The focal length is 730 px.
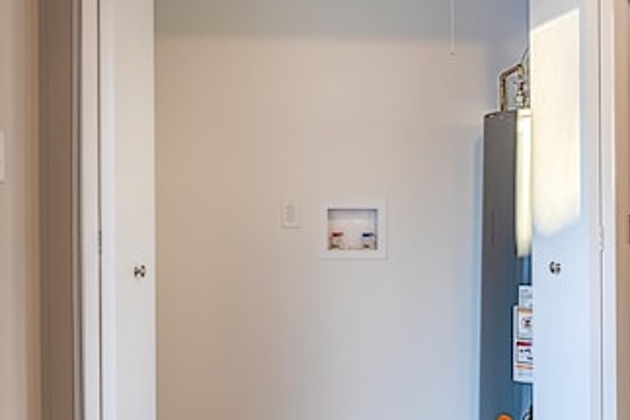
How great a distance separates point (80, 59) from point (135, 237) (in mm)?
526

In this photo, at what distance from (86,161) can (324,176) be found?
1.51 meters

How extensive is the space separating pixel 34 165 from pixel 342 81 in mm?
1556

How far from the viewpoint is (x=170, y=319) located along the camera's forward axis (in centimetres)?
327

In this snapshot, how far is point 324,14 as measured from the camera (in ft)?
10.8

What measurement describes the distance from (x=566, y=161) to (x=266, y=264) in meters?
1.54

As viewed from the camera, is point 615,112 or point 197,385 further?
point 197,385

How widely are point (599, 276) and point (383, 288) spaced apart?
1.38 metres

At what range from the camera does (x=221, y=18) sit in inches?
128

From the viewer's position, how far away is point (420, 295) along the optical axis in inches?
131

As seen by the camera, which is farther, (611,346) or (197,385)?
(197,385)

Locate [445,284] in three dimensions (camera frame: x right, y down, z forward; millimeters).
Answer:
(599, 339, 3327)

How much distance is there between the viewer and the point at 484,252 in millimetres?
3170

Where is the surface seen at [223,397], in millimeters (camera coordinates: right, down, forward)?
(-412, 841, 3280)

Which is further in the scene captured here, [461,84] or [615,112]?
[461,84]

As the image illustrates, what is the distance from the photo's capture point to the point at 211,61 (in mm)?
3250

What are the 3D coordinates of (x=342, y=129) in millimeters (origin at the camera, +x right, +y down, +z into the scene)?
(124, -364, 3293)

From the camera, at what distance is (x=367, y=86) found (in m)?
3.29

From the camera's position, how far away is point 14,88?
1.97 metres

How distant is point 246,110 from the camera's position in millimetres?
3270

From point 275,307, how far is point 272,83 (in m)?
1.01
